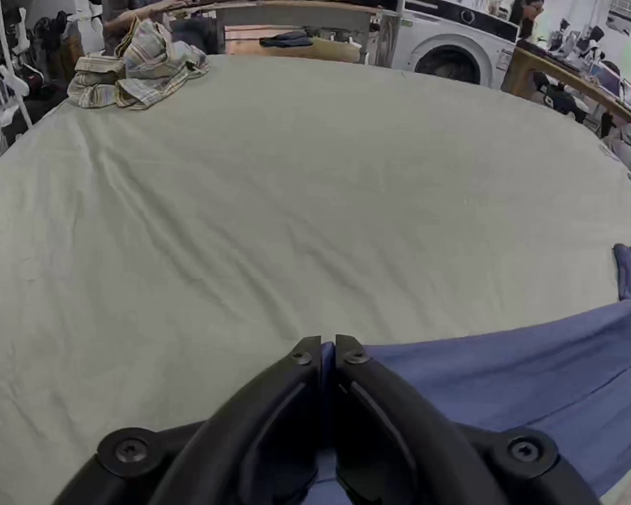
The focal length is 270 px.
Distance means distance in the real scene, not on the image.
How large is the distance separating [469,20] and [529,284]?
1209 millimetres

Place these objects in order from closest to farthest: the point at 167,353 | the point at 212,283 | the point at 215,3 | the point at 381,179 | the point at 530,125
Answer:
the point at 167,353
the point at 212,283
the point at 381,179
the point at 530,125
the point at 215,3

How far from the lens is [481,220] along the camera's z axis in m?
0.301

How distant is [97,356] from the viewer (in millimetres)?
178

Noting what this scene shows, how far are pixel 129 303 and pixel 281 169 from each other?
23.1cm

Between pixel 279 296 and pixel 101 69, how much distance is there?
2.279 feet

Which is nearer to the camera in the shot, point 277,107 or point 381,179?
point 381,179

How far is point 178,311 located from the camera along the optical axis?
21.4 cm

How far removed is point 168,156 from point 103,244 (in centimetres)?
16.1

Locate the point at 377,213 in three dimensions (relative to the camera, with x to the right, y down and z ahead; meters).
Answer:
(0.068, -0.042, 0.295)

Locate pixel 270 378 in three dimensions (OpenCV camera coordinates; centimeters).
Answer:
(-1.5, 4.2, 8.6)

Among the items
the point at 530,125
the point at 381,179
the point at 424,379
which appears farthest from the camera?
the point at 530,125

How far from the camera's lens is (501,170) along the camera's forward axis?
1.236ft

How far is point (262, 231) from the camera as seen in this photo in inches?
10.61

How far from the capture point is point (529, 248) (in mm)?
277

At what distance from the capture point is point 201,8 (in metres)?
0.762

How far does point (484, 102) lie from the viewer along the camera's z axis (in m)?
0.605

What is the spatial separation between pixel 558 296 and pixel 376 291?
22.8 cm

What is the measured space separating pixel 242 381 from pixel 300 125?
0.369 metres

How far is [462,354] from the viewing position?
0.157 metres

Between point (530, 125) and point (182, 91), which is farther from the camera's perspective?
point (530, 125)

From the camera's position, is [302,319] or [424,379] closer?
[424,379]

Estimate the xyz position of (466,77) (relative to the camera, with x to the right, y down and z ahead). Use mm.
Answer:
(735, -826, 1011)
